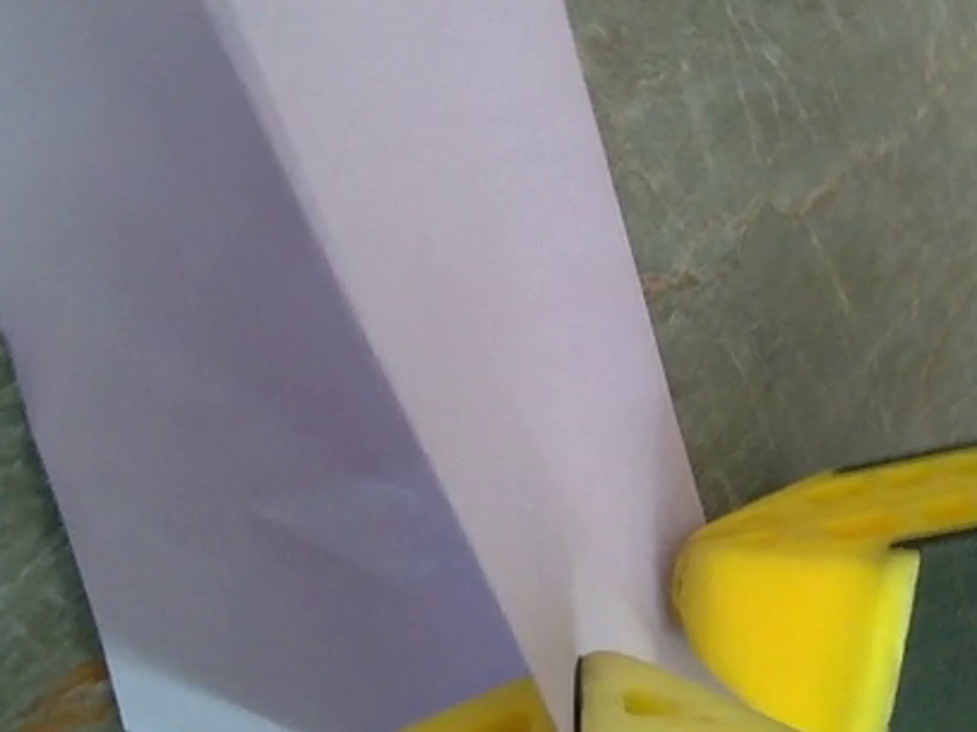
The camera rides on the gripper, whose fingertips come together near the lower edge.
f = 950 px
fingertip-to-paper near <303, 262> displacement	left 4 centimetres; up 3 centimetres; forward 4 centimetres
